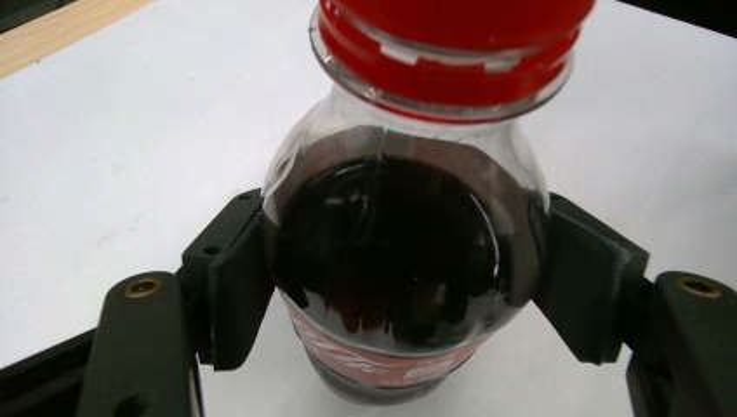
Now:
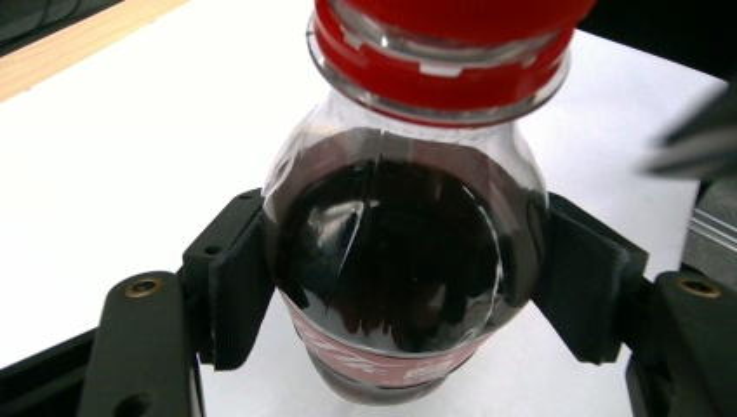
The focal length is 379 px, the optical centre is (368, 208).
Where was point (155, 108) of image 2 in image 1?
[171, 83]
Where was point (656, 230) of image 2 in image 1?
[730, 226]
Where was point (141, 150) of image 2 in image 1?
[156, 127]
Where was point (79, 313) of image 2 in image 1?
[87, 302]
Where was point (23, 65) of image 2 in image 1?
[34, 37]
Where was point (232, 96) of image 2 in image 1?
[253, 71]
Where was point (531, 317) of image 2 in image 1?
hidden
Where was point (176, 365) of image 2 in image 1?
on the gripper
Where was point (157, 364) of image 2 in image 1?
on the gripper
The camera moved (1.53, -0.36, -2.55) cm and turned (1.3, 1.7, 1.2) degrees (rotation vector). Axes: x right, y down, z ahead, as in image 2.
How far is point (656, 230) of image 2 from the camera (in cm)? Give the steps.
Match in image 1: (730, 226)
Lens distortion: small
Corrected for the turn = (730, 226) rotated by (-1.3, -1.7, -1.2) degrees = (710, 227)
Shift in x = 710 - 656 = 54 px
Pixels from centre = 710 - 368 = 342 px
Depth = (focal length * move right - pixels from centre * move ahead) / shift = (379 * 1.53 - 342 * (-2.55)) / 54 = (579.87 - (-872.1)) / 54 = 1451.97 / 54 = 26.9 cm
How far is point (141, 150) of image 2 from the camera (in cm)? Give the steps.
Match in image 1: (156, 127)
Lens distortion: small
Corrected for the turn = (156, 127) rotated by (-1.3, -1.7, -1.2) degrees = (140, 139)
Shift in y = 139 - 150 = -11 px
Pixels from centre = 139 - 208 = -69 px
Depth = (focal length * move down - pixels from centre * move ahead) / shift = (379 * (-0.36) - (-69) * (-2.55)) / (-11) = (-136.44 - 175.95) / (-11) = -312.39 / (-11) = 28.4 cm
